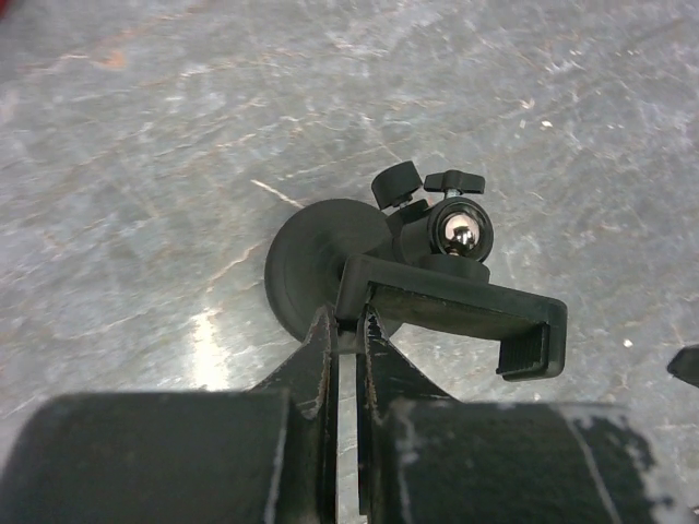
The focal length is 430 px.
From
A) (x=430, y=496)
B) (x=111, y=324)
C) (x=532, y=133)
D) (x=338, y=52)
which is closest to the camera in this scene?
(x=430, y=496)

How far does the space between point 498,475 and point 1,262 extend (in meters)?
0.361

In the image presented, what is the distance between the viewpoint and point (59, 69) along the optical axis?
1.000 ft

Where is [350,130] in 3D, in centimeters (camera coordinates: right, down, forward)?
(-0.5, -10.6, 33.9)

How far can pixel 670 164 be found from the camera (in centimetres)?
39.1

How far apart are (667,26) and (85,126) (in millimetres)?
516

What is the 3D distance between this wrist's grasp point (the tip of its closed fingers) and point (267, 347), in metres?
0.183

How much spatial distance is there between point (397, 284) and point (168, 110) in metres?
0.268

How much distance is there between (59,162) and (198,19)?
148 millimetres

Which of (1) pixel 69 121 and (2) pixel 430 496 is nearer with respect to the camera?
(2) pixel 430 496

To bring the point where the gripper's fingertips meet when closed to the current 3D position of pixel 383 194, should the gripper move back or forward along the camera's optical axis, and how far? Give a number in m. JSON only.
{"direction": "forward", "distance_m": 0.031}

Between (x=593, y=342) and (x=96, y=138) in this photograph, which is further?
(x=593, y=342)

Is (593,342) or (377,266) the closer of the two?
(377,266)

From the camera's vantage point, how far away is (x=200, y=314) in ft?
1.013

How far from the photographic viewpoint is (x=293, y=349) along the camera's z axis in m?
0.318

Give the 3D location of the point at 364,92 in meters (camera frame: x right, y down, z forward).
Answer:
(0.007, -0.138, 0.344)

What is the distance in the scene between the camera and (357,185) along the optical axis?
0.337 meters

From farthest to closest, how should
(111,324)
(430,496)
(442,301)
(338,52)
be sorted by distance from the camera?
1. (338,52)
2. (111,324)
3. (442,301)
4. (430,496)

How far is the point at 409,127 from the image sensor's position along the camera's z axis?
1.143ft

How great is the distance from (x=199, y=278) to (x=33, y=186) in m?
0.130

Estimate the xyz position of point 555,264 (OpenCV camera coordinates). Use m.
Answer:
(0.169, 0.001, 0.362)

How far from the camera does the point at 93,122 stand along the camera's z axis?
1.004ft

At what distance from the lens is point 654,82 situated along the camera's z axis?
395 millimetres

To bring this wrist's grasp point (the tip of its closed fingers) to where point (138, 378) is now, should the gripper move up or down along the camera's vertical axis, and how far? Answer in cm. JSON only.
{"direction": "down", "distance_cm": 6.2}

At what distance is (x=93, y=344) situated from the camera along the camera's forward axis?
29.5 centimetres

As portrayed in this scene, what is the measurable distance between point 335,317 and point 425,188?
0.072 meters

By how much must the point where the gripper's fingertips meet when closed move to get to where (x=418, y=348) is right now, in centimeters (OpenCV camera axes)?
(5.1, 4.8, 18.6)
